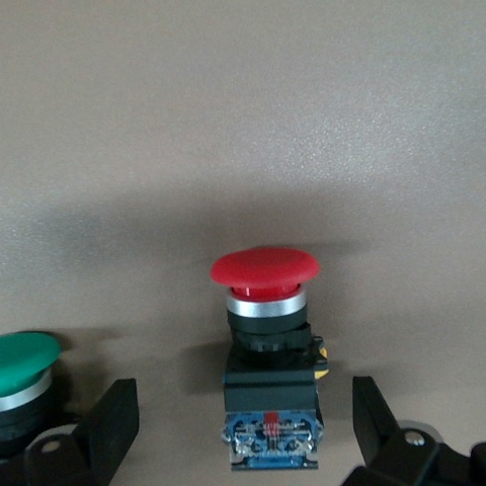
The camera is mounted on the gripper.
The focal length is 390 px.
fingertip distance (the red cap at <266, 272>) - 5.5 cm
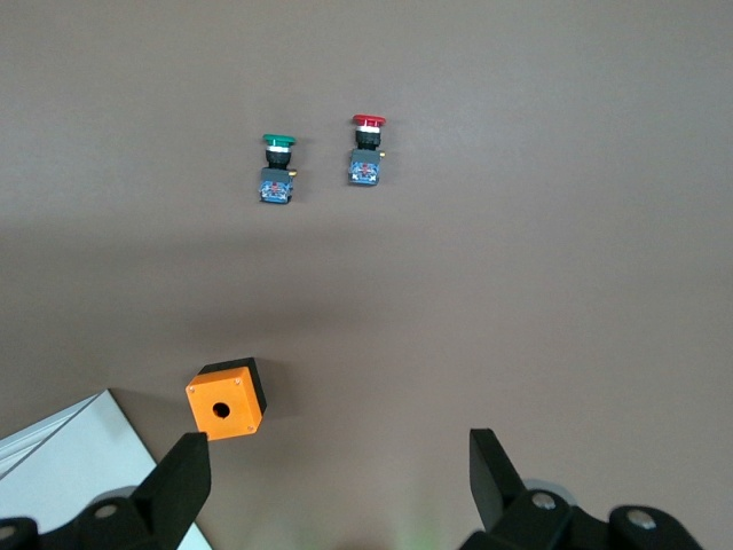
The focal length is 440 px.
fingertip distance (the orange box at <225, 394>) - 42.9 cm
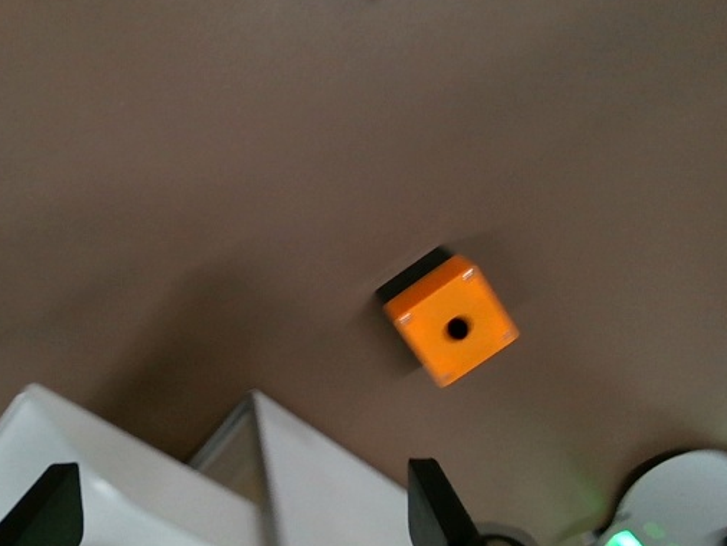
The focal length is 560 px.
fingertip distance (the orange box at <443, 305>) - 30.4 cm
